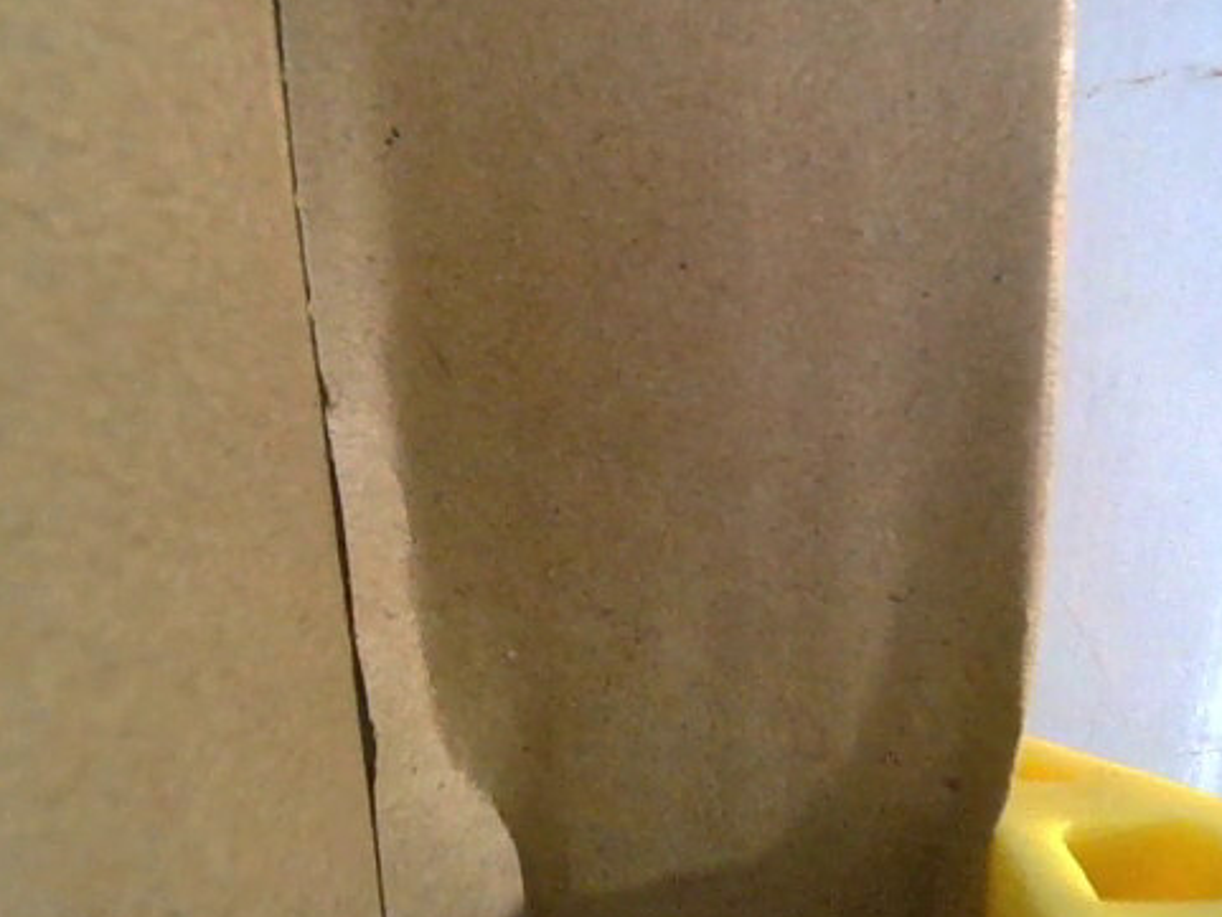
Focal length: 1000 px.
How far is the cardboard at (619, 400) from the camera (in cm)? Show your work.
Physical span ≈ 4.4 cm
Edge pixels: (331, 400), (1042, 400)
Span in the image = 1042 − 331 = 711 px
Depth = focal length × physical span ÷ span in the image = 1000 × 4.4 ÷ 711 = 6.2 cm
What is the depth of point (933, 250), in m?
0.061
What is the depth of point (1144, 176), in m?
0.204
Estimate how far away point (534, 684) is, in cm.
6.7
